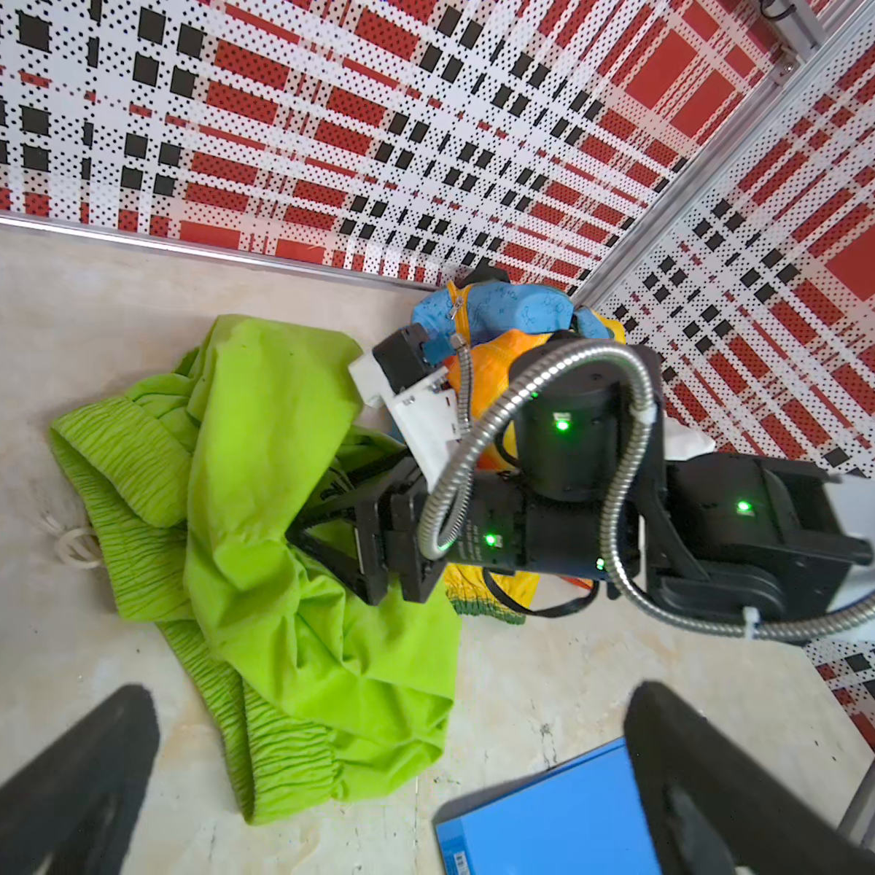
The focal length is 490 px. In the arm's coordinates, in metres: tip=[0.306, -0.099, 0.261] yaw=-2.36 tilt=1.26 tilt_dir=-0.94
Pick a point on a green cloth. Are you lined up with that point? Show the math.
Green cloth: at (198, 460)
Where the gripper would land if lowered vertically: (181, 858)
Offset right in the image ≈ -0.049 m (as if seen from straight overhead; perspective puts the point's pixel right of the landing spot)
Offset up in the image ≈ 0.155 m
Image right, in the arm's axes = (cos(yaw), sin(yaw)) = (cos(-2.36), sin(-2.36)) = (-0.710, -0.704)
Image up, in the arm's axes = (-sin(yaw), cos(yaw)) = (0.704, -0.710)
Move = offset right × image right + offset up × image up = -0.049 × (-0.710, -0.704) + 0.155 × (0.704, -0.710) = (0.144, -0.076) m
New position = tip + move = (0.306, -0.099) + (0.144, -0.076) = (0.450, -0.175) m
Distance to move = √(0.144² + (-0.076)²) = 0.163 m
Lined up (within 0.02 m)? 0.163 ≥ 0.02, so no
